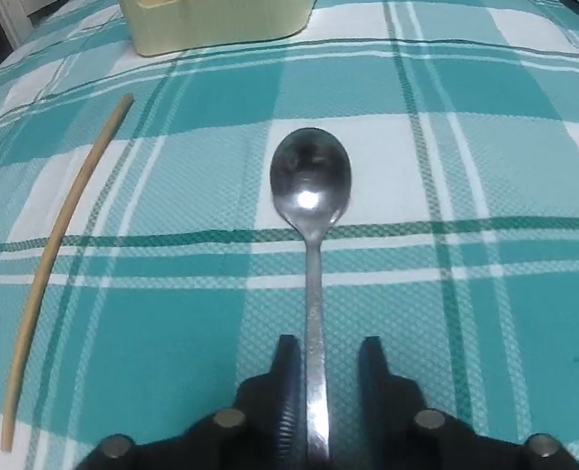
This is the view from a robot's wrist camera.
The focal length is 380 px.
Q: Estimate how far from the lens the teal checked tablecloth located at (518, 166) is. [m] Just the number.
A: 0.161
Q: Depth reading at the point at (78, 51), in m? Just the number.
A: 0.351
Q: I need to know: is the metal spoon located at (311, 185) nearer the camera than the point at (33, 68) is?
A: Yes
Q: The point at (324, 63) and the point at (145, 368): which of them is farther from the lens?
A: point at (324, 63)
